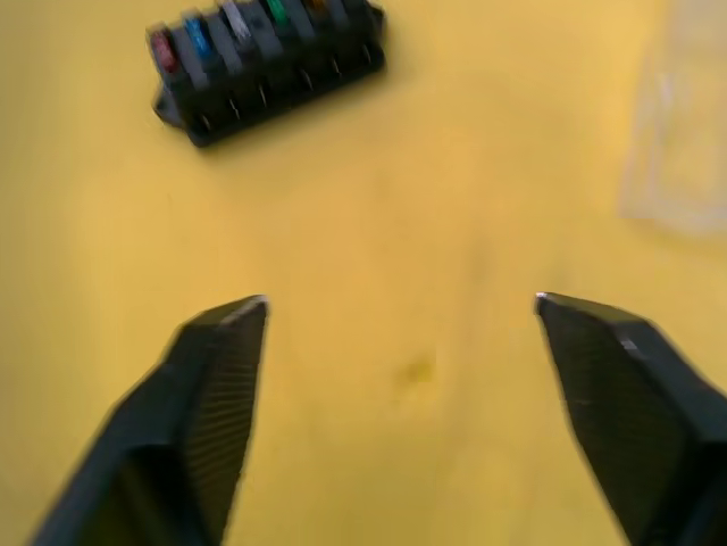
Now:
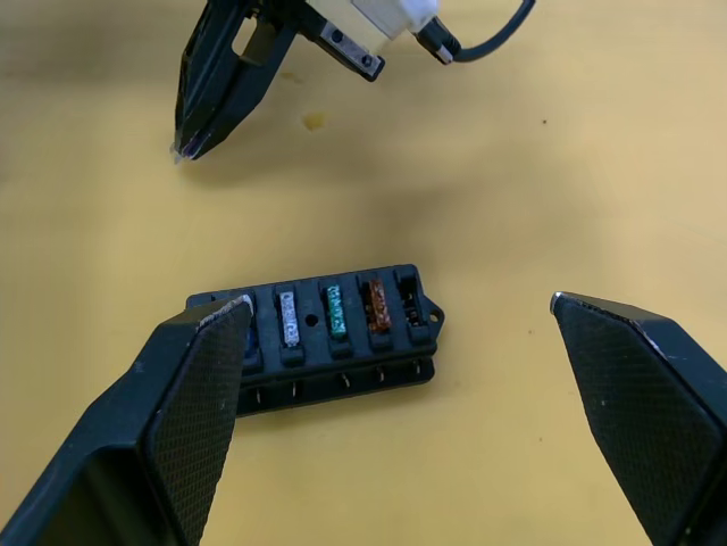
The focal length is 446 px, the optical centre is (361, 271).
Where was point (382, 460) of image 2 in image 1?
[358, 142]
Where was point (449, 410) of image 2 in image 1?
[409, 91]
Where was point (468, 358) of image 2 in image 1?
[419, 49]
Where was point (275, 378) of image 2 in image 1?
[239, 78]
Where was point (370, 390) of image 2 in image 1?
[331, 85]
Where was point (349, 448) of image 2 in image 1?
[327, 141]
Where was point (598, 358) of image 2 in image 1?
on the gripper
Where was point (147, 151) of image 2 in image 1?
out of view
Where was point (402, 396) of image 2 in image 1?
[365, 92]
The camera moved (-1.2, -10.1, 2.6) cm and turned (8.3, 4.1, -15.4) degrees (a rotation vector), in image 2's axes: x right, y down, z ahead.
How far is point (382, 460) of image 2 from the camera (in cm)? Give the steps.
Match in image 1: (358, 142)
Lens distortion: small
With the camera's turn undone = (358, 142) rotated by (-8.3, -4.1, 15.4) degrees = (352, 208)
Parallax in y = 208 - 460 = -252 px
Pixels from centre = 208 - 271 = -63 px
Depth = (focal length * move down - pixels from centre * move ahead) / parallax = (446 * (-10.1) - (-63) * 2.6) / (-252) = (-4504.6 - (-163.8)) / (-252) = -4340.8 / (-252) = 17.2 cm
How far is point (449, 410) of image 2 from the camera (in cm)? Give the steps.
Match in image 1: (409, 91)
Lens distortion: small
With the camera's turn undone = (409, 91) rotated by (-8.3, -4.1, 15.4) degrees = (411, 177)
Parallax in y = 177 - 410 = -233 px
Pixels from centre = 177 - 271 = -94 px
Depth = (focal length * move down - pixels from centre * move ahead) / parallax = (446 * (-10.1) - (-94) * 2.6) / (-233) = (-4504.6 - (-244.4)) / (-233) = -4260.2 / (-233) = 18.3 cm
